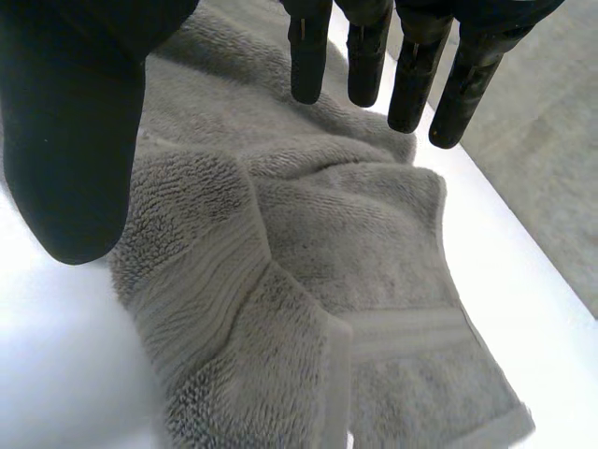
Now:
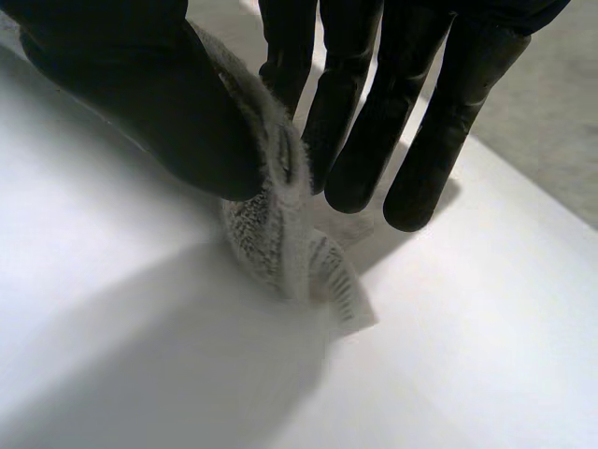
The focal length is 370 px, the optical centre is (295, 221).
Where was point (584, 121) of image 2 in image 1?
out of view
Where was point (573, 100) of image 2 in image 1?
out of view
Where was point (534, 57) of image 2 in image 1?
out of view
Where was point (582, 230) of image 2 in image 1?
out of view
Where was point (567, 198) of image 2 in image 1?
out of view
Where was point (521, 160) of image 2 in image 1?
out of view
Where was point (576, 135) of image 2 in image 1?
out of view
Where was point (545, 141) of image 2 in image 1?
out of view
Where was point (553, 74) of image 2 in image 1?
out of view
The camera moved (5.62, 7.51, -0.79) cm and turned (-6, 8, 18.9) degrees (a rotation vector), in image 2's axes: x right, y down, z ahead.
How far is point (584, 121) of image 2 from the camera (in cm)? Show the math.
Match in image 1: out of view, so can't triangulate
Estimated depth ≈ 53.7 cm
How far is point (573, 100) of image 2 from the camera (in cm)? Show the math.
Match in image 1: out of view, so can't triangulate
Estimated depth ≈ 53.6 cm
